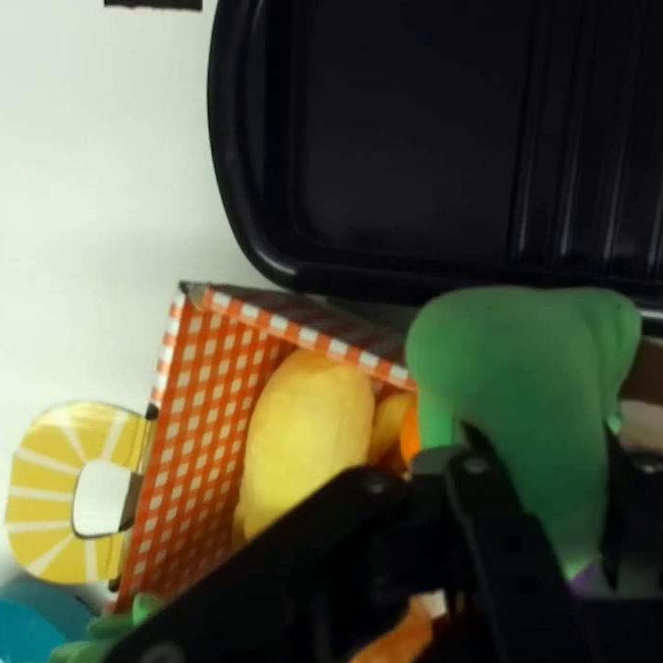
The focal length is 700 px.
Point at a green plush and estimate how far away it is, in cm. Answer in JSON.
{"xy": [519, 351], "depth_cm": 14.9}
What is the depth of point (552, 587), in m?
0.089
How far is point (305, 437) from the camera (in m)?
0.285
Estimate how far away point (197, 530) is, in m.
0.309
